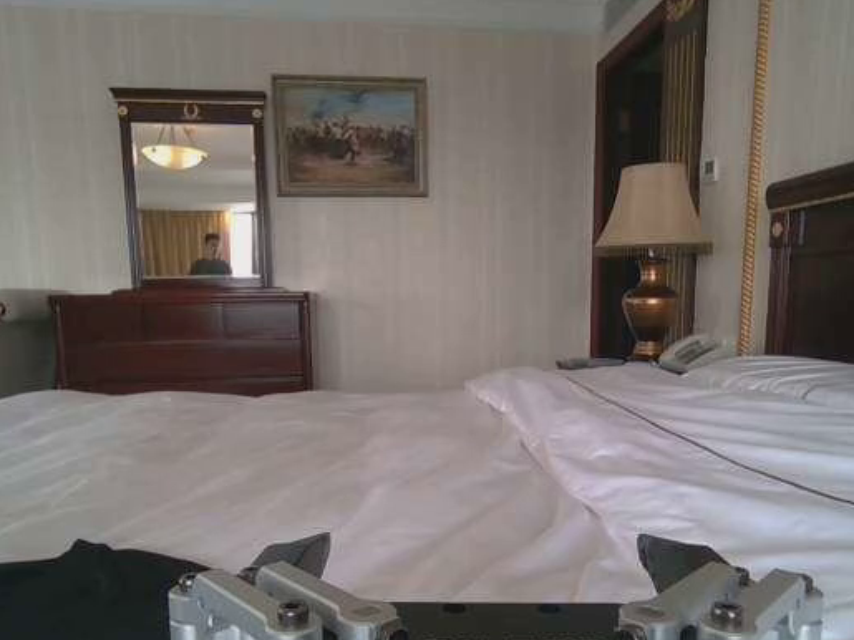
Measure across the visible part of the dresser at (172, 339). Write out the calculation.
Actual size: about 114.9 cm
Edges: (56, 338), (310, 341)
Size in the image = sqrt((310 - 56)^2 + (341 - 338)^2) = 254 px
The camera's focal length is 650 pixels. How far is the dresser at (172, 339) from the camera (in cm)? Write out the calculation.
Depth = focal length * actual size / size in the image = 650 * 114.9 / 254 = 294.0 cm
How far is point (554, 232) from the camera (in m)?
3.686
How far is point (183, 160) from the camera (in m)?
3.319
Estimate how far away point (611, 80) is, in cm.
345.3
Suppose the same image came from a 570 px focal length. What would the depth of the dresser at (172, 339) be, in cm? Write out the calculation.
Depth = focal length * actual size / size in the image = 570 * 114.9 / 254 = 257.8 cm
